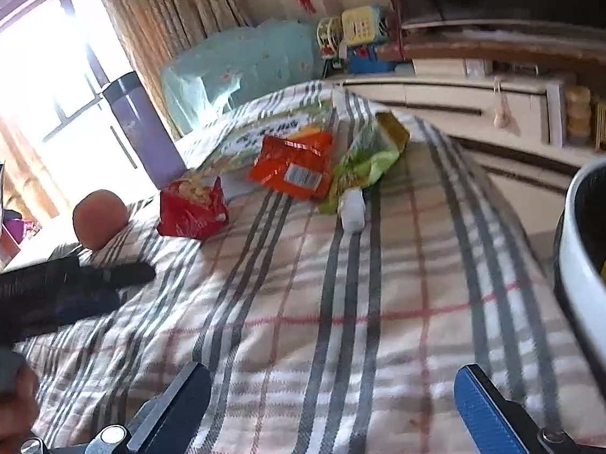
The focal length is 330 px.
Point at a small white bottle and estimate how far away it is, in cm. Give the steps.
Position in the image: (353, 208)
Edge pixels: (351, 188), (351, 234)
Apparent size = 234 - 188 = 46 px
True size: about 3.2 cm
Distance from the camera = focal length * true size / apparent size = 330 * 3.2 / 46 = 23.0 cm
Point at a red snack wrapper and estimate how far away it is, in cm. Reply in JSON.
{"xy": [194, 208], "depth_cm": 26.1}
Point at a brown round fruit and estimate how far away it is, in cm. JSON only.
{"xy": [99, 219], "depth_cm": 38.7}
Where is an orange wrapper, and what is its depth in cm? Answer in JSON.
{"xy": [293, 163], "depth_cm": 26.5}
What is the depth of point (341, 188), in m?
0.23
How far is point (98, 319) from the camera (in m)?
0.26
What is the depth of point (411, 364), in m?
0.14
